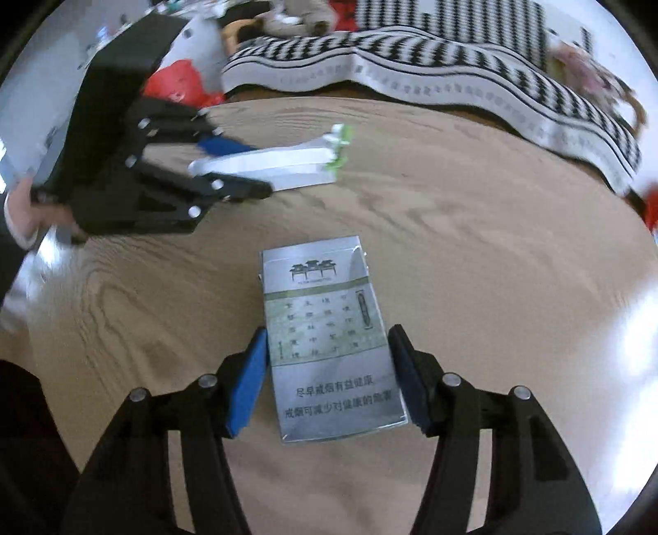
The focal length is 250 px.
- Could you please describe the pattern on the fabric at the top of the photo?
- It has black and white bands with rows of repeating shapes.
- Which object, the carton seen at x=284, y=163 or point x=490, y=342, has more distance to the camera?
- My answer is the carton seen at x=284, y=163.
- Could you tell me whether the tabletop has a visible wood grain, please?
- Yes, it does.
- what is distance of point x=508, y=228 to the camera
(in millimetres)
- Looks like 155 millimetres.
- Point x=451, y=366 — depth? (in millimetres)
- It's about 114 millimetres away.
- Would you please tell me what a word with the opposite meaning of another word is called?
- An antonym
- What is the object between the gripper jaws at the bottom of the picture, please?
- A pack of cigarettes
